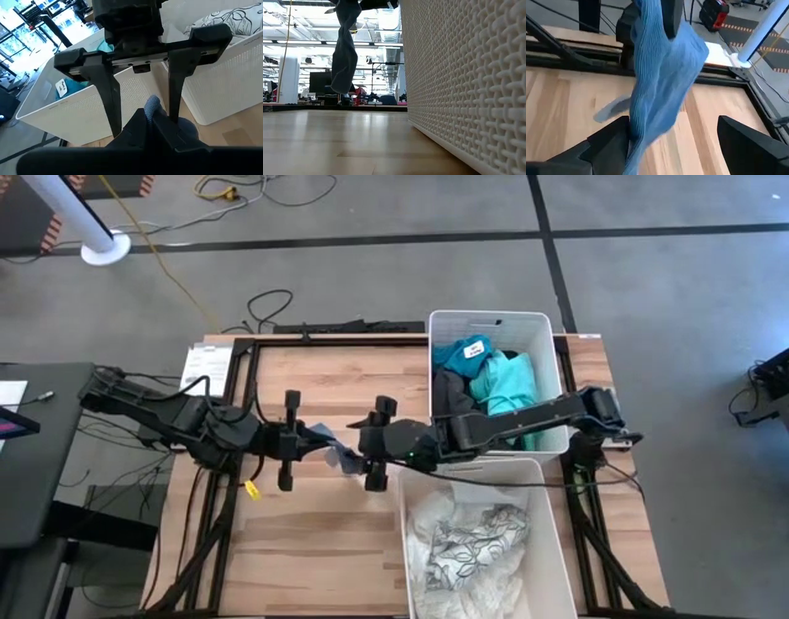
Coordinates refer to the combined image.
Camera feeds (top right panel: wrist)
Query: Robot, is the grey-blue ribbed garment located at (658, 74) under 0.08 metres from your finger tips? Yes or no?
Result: yes
